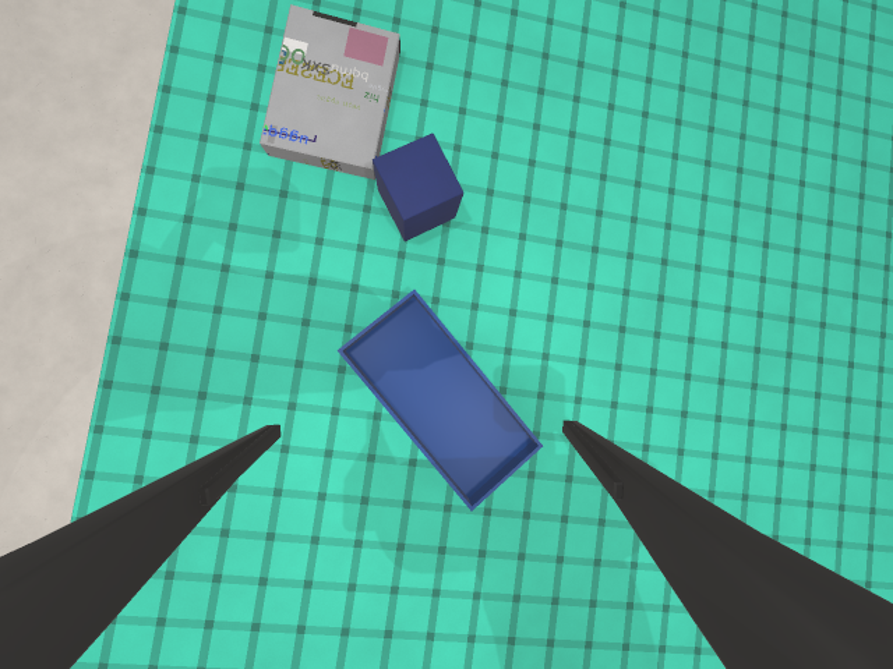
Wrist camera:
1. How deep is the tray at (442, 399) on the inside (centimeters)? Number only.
1.2
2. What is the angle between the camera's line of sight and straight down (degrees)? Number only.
7
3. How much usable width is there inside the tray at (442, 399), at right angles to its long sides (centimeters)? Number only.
5.6
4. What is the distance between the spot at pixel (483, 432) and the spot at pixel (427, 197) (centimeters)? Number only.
14.9
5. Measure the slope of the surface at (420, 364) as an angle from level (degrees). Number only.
0
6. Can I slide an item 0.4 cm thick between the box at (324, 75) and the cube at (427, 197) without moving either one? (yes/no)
yes
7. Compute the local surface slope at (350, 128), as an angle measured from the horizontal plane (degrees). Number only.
0
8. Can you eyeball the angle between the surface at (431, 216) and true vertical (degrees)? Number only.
0
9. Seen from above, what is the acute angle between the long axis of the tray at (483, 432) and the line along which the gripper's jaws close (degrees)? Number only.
51
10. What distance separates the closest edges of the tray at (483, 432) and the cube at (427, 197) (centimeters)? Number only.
3.4
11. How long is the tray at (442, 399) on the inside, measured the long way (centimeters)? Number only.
12.4
